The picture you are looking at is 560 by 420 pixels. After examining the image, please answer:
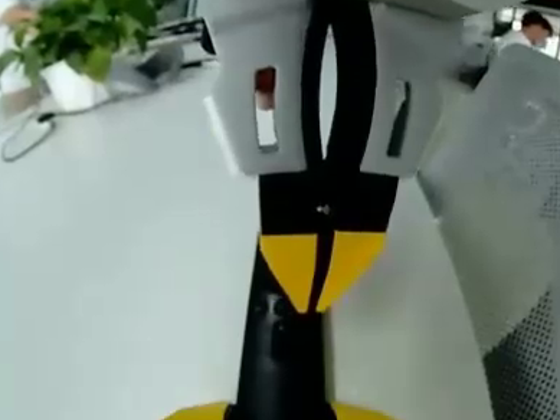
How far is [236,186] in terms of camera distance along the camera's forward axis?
0.254 m

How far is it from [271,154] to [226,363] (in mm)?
102

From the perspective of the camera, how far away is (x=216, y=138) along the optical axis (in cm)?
33.2

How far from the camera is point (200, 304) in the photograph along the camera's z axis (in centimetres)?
16.4

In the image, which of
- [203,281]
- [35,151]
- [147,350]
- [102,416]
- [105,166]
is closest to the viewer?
[102,416]

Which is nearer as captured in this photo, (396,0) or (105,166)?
(396,0)

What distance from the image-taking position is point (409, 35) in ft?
0.267

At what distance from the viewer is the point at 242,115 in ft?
0.301

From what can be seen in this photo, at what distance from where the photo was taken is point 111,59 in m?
0.463

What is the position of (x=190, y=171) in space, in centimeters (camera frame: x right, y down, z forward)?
(-8.3, -3.7, 27.7)

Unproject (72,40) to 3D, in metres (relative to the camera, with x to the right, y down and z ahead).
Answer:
(-0.374, -0.327, 0.402)

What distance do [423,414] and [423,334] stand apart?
0.149 feet

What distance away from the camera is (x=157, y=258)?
0.632 feet

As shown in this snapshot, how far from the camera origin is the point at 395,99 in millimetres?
93

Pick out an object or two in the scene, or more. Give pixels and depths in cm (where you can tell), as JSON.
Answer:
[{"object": "potted plant", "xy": [81, 32], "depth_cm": 40.2}, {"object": "cable", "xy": [23, 137]}, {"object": "white table", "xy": [23, 312], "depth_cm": 15.4}, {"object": "slim black remote", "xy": [275, 363], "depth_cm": 12.4}]

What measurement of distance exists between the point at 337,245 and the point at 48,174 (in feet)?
1.265

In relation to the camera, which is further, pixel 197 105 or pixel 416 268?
pixel 197 105

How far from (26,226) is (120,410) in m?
0.233
